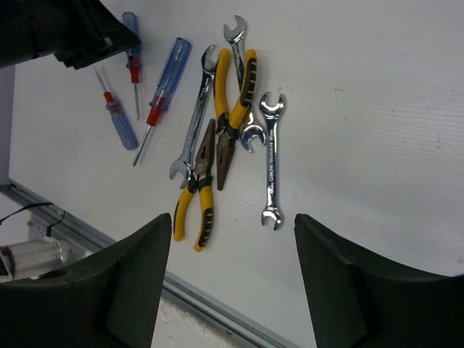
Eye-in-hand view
**Question:** If a sideways scanning beam hits the wrenches seen at (270, 163) after the pliers seen at (188, 199), is it travelling toward the right or left?
**Answer:** right

**Question:** Which direction, right or left, do you sweep the wrenches seen at (270, 163) to get it farther from the gripper, as the camera sees it?
**Answer:** right

